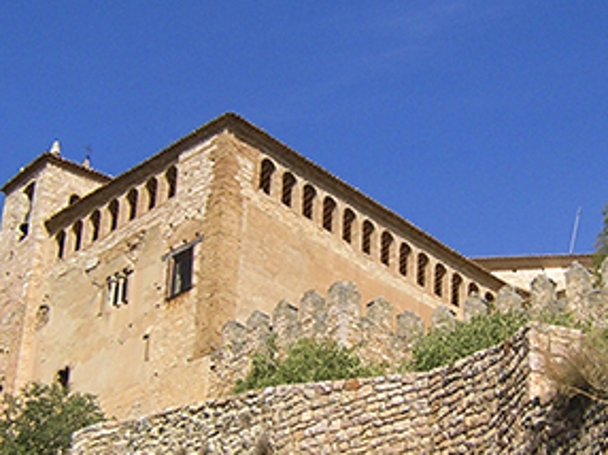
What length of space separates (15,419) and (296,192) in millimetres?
7458

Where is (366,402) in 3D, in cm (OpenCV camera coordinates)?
(64, 180, 1467)

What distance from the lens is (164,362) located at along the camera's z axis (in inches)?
1094

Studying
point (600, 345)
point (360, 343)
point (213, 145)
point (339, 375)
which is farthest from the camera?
point (213, 145)

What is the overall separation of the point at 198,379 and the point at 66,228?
27.4 feet

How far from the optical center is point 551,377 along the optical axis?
12747mm

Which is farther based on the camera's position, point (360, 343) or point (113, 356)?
point (113, 356)

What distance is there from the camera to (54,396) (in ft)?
92.3

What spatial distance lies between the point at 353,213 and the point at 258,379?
9865mm

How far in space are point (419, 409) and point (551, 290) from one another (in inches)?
423

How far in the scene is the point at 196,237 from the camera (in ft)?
93.7

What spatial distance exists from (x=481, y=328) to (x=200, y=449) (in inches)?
212

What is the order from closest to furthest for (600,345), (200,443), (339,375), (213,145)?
1. (600,345)
2. (200,443)
3. (339,375)
4. (213,145)

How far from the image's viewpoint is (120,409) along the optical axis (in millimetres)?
28484

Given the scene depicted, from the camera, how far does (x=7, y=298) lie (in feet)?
112

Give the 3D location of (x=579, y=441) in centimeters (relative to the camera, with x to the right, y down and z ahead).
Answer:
(230, 179, 1189)

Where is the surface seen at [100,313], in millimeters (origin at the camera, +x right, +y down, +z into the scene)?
(-4295, 1829, 30649)

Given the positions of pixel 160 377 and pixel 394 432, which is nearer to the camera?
pixel 394 432

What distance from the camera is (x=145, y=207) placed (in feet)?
101

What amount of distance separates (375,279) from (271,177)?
3.23 meters

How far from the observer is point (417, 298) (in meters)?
31.9

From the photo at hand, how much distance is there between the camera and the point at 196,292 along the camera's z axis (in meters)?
27.8

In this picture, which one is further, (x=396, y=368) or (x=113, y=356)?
(x=113, y=356)
